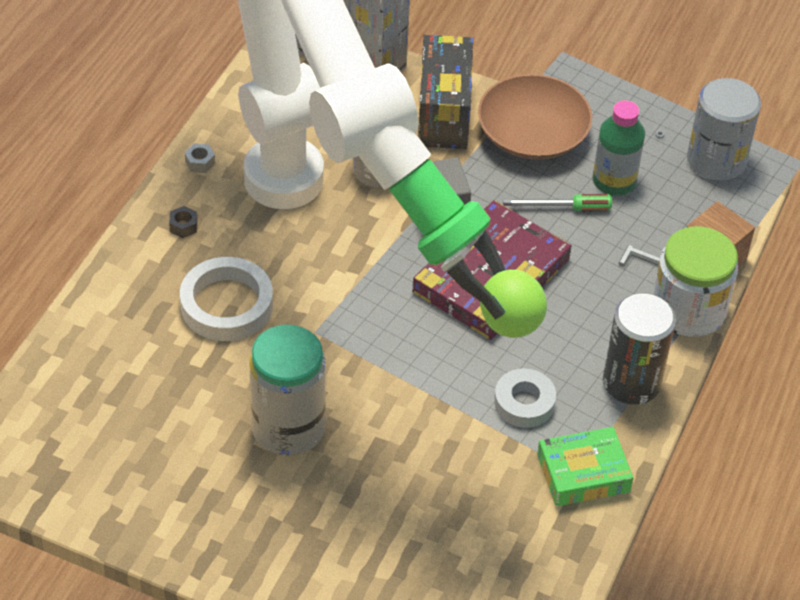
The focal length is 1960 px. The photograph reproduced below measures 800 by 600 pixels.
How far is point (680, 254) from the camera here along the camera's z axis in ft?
7.185

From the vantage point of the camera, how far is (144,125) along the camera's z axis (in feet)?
12.170

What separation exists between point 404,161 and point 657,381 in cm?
46.8

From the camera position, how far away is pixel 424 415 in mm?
2163

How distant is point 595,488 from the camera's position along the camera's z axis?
2.083 m

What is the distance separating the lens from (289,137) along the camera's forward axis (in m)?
2.284

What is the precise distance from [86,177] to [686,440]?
120.0 centimetres

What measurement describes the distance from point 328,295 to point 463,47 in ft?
1.259

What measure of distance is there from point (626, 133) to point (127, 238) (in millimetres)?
601

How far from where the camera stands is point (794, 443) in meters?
3.286

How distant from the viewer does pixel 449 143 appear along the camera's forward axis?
2418mm

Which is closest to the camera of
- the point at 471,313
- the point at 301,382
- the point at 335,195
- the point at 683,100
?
the point at 301,382

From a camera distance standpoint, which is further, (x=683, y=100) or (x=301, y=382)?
(x=683, y=100)

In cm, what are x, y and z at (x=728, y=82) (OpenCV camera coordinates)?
(39.4, -26.1, 235.8)

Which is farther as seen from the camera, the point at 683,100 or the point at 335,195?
the point at 683,100

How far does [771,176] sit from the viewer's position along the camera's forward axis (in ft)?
7.916

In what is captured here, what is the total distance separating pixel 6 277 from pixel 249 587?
1.577 metres

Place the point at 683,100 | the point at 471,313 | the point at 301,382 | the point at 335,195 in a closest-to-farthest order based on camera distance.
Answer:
1. the point at 301,382
2. the point at 471,313
3. the point at 335,195
4. the point at 683,100

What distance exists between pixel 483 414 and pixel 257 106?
43.5 cm

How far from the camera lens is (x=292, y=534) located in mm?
2059

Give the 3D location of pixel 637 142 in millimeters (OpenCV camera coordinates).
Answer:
(281, -186, 2323)

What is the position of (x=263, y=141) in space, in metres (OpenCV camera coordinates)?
(-0.157, -0.183, 2.263)

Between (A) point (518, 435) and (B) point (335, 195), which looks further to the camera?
(B) point (335, 195)
